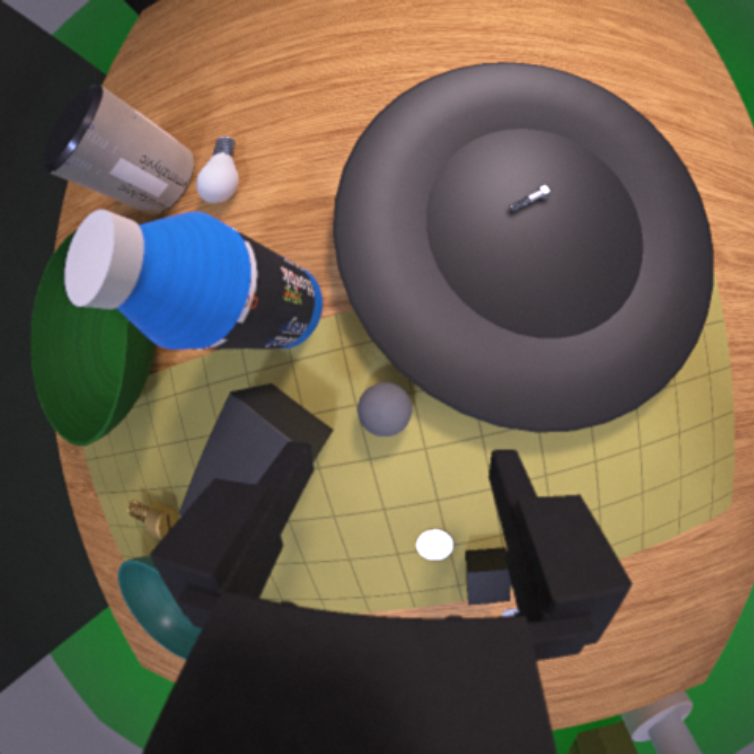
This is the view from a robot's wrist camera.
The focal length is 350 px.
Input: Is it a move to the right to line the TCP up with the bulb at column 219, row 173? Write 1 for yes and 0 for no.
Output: 0
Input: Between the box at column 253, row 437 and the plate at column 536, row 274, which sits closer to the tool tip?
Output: The box
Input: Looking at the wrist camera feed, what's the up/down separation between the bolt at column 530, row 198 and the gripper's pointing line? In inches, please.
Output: Up by 5.1 inches
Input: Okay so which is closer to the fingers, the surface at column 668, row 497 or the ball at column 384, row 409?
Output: The ball at column 384, row 409
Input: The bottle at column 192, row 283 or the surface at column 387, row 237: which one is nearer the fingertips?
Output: The bottle at column 192, row 283
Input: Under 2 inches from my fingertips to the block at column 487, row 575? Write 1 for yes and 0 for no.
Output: 0
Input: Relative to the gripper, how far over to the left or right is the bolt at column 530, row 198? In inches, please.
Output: Right by 3.0 inches
